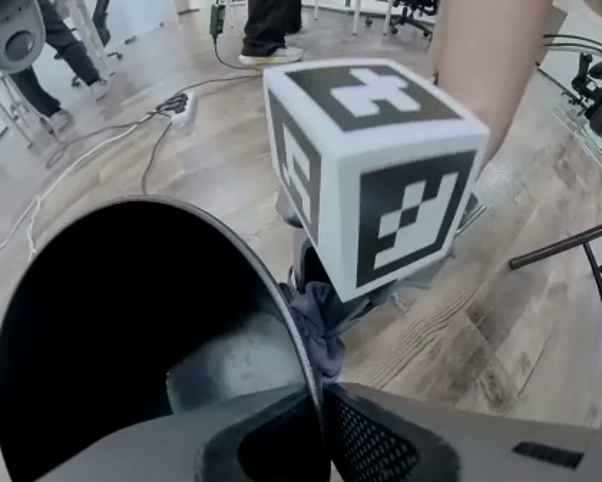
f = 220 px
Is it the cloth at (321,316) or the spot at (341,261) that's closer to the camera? spot at (341,261)
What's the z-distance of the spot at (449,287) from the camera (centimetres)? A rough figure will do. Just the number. 33
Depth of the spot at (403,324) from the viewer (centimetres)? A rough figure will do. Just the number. 30
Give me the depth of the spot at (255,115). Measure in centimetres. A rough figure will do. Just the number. 62
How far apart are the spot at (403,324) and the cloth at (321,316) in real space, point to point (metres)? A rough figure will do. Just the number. 0.19
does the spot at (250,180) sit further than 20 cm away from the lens Yep.
